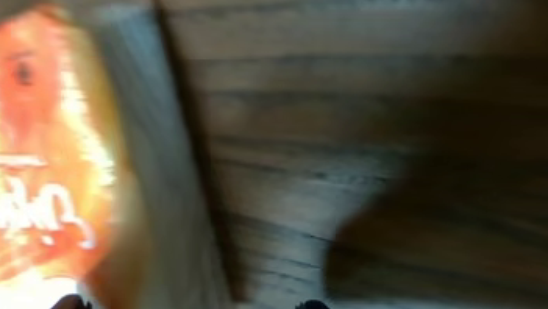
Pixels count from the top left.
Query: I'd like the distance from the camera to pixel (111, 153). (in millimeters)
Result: 76 mm
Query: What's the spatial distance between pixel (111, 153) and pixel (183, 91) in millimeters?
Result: 24 mm
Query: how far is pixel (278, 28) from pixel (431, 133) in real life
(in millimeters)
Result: 29 mm
